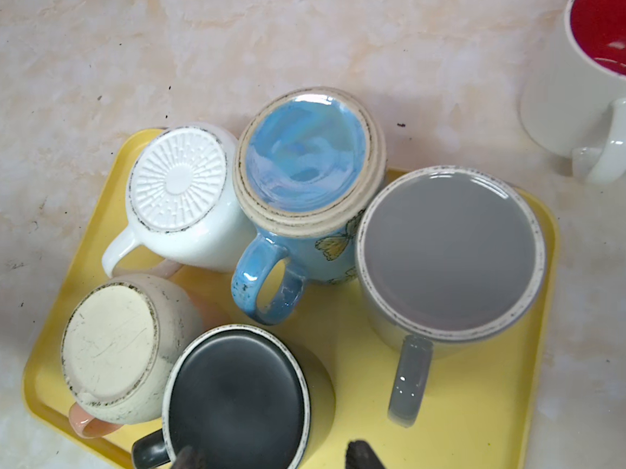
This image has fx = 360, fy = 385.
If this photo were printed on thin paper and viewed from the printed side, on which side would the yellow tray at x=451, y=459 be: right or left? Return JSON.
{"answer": "right"}
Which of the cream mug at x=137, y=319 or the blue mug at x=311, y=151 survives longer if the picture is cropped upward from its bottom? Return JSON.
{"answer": "the blue mug"}
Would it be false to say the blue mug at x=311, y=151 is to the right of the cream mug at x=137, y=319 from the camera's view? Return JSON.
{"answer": "no"}
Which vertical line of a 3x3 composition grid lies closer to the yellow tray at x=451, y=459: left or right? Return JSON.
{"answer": "right"}
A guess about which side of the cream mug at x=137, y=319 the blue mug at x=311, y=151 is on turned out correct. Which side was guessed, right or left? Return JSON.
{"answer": "right"}
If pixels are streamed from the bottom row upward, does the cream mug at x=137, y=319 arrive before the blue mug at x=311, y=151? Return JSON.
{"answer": "yes"}
